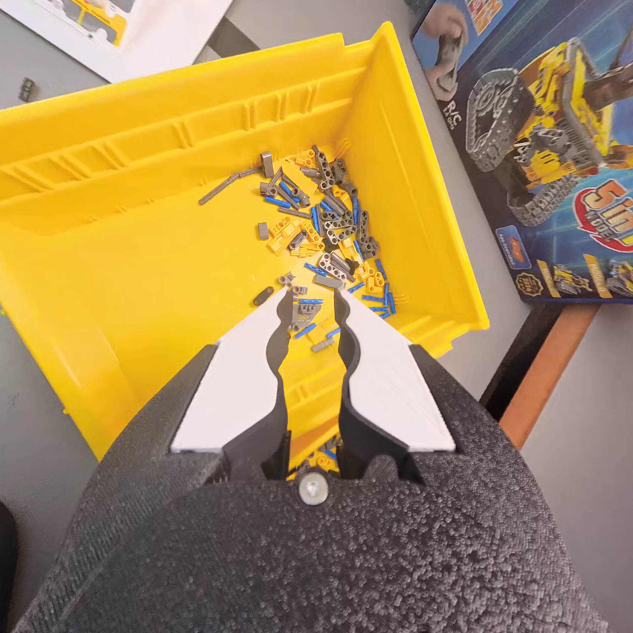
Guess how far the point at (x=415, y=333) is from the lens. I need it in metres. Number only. 0.221
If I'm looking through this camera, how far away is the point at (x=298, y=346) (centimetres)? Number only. 26.2
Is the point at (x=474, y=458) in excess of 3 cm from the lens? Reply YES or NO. YES
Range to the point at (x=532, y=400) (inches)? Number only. 10.9
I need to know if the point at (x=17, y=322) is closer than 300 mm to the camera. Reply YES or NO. YES
